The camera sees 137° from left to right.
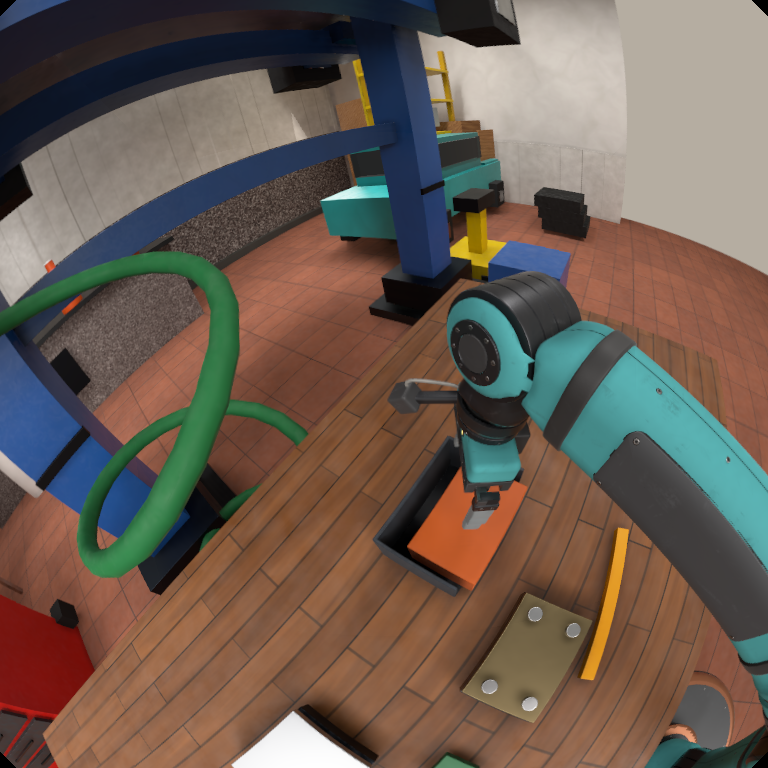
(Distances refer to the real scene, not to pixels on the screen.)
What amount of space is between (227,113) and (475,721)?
5.945m

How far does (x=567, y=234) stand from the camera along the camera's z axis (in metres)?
3.116

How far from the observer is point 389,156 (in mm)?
1617

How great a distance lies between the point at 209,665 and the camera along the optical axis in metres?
0.326

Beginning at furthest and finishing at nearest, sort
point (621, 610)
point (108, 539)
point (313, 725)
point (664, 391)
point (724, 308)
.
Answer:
point (724, 308), point (108, 539), point (621, 610), point (313, 725), point (664, 391)

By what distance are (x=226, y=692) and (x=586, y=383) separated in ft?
2.039

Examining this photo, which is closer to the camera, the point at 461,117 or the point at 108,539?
the point at 108,539

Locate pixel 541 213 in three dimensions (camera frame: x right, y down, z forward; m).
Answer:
(1.820, -1.970, 3.035)

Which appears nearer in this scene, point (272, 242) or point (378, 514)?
point (378, 514)

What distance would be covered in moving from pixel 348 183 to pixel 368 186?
326.7cm

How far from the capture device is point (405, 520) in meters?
0.452

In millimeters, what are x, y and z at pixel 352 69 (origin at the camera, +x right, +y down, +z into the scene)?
(-557, -5561, 3703)

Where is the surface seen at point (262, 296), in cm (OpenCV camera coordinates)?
(-129.4, -93.2, 316.4)

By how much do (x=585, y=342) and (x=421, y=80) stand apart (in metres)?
2.093

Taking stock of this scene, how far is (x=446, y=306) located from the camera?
0.878 m

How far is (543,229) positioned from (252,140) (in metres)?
4.515

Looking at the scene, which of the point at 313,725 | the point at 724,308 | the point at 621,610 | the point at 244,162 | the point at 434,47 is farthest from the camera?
the point at 434,47

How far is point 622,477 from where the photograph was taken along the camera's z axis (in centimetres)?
14.0

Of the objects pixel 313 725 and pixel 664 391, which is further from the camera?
pixel 313 725

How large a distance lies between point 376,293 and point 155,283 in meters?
2.337

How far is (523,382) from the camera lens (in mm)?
187

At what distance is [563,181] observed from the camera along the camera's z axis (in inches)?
135.50

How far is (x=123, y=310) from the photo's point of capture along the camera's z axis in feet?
8.012
